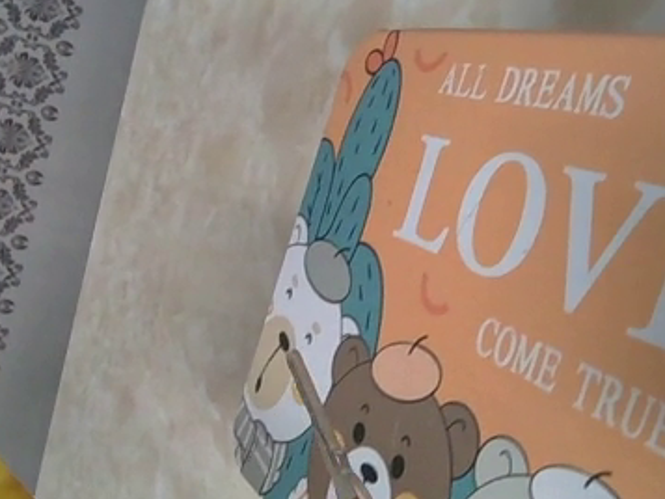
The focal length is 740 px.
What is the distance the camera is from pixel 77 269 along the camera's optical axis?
2.296ft

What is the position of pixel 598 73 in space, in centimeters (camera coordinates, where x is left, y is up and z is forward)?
(-4.8, 3.2, 13.1)

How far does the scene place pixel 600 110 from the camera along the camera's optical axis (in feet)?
0.42

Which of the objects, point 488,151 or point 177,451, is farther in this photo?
point 177,451

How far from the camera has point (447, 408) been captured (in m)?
0.15

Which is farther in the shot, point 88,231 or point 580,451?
point 88,231

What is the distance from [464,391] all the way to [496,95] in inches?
2.41

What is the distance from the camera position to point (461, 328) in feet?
0.48

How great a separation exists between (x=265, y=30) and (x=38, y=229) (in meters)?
0.36

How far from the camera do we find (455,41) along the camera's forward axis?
0.545 feet

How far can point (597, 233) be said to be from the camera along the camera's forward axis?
125mm

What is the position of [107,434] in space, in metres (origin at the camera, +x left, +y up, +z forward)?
(0.157, -0.130, 0.514)

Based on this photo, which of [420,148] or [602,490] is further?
[420,148]

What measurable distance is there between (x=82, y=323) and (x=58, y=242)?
0.12 metres

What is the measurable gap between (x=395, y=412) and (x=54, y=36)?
615mm

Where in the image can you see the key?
(326,438)

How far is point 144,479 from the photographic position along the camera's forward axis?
447 millimetres

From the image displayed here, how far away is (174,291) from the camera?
46.4cm
